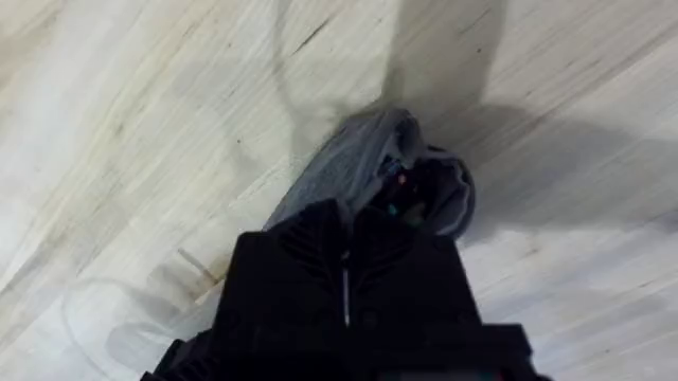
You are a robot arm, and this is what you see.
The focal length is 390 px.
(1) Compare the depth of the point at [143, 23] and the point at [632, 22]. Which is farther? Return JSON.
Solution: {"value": "point at [143, 23]"}
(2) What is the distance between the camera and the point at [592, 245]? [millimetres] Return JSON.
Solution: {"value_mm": 263}
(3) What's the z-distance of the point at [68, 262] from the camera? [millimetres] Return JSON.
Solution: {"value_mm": 378}
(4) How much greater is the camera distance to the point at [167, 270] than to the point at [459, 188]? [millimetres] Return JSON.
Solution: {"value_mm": 119}
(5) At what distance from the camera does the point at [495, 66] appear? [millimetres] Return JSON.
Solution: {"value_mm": 233}
